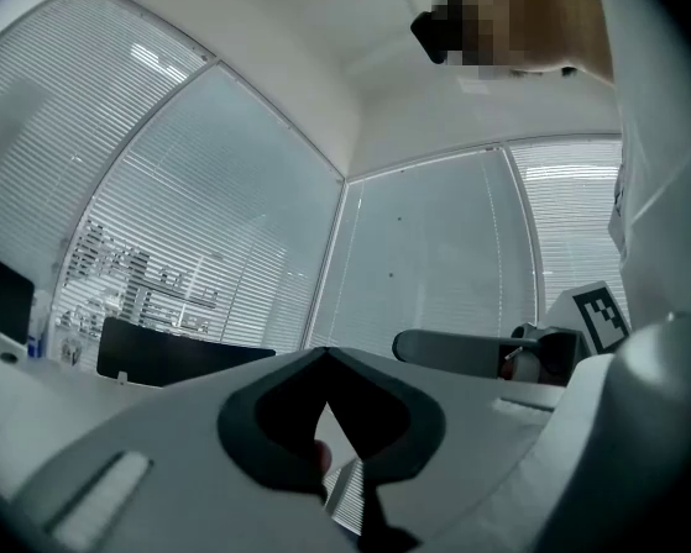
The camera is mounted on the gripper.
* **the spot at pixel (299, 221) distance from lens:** 98.0 centimeters
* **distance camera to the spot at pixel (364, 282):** 100.9 centimeters
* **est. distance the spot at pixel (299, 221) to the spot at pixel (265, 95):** 73.5 centimeters
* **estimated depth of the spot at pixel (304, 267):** 104.5 centimeters
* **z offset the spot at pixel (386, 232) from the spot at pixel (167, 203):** 56.1 centimeters
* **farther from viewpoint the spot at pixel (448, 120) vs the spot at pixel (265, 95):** The spot at pixel (448, 120)
